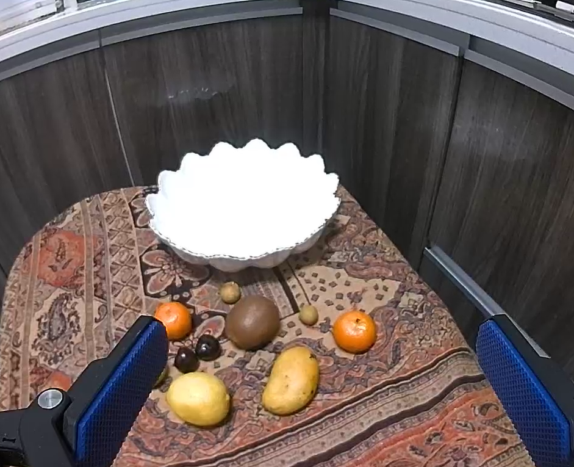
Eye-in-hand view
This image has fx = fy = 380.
In this image, which is closer: the surface at (231, 390) or the surface at (230, 270)?
Answer: The surface at (231, 390) is nearer the lens.
How far off is the surface at (52, 384) from whoever took this picture? (Unit: cm) Round it.
Answer: Around 37 centimeters.
Which is closest to the camera between the surface at (465, 301) and the surface at (253, 431)?
Answer: Closer: the surface at (253, 431)
Tell me: the surface at (341, 4) or the surface at (67, 343), which is nearer the camera?
Answer: It's the surface at (67, 343).
Tell me how far it is between the surface at (465, 301) and the surface at (253, 431). (Unit: cm) Round it.
Answer: Estimated: 39 centimeters.
